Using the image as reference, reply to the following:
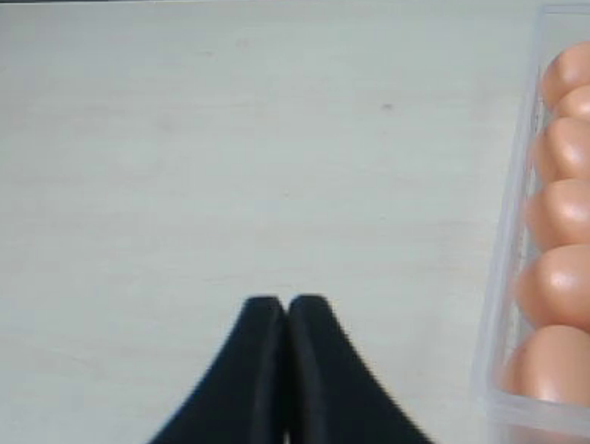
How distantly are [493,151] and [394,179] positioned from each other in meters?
0.068

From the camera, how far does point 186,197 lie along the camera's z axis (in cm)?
45.1

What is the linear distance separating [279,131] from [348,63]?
10.5 centimetres

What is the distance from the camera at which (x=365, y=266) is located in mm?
395

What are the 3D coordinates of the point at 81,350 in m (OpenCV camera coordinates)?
(-0.101, 0.060, 0.360)

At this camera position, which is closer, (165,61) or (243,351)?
(243,351)

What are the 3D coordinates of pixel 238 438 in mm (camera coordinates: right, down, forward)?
(-6, 22, 79)

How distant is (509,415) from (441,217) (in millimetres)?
188

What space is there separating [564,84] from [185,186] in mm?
234

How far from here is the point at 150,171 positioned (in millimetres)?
476

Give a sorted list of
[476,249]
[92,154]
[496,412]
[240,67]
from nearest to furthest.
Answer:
[496,412], [476,249], [92,154], [240,67]

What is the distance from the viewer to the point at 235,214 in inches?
17.12

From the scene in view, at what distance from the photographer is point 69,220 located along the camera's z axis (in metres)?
0.442

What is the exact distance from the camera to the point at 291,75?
563 mm

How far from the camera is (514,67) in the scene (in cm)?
54.4

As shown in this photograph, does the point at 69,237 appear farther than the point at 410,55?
No

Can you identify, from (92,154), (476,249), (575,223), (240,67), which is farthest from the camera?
(240,67)

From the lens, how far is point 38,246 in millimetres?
424

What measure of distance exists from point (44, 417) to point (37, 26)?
449 mm

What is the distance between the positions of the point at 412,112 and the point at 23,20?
0.393m

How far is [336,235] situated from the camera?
41.4 cm

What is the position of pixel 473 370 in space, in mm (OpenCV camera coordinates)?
(75, 62, 327)

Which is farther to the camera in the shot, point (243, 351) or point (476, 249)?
point (476, 249)
